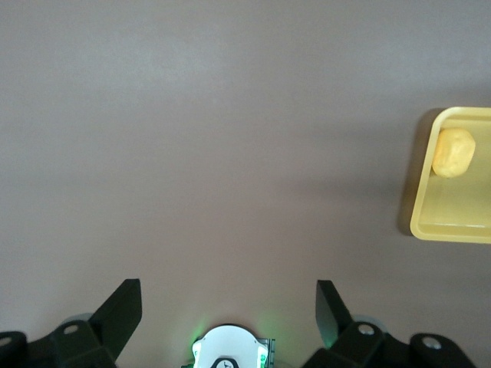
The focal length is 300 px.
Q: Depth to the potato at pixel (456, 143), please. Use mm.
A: Approximately 524 millimetres
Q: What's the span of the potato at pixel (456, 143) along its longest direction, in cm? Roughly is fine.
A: Approximately 9 centimetres
